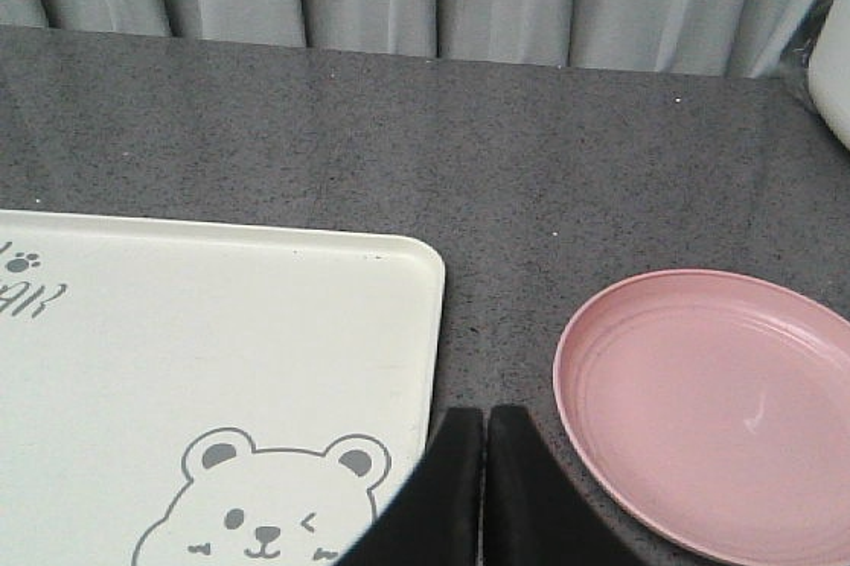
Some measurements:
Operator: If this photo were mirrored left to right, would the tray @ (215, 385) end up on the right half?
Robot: yes
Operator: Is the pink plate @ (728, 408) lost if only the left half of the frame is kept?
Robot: yes
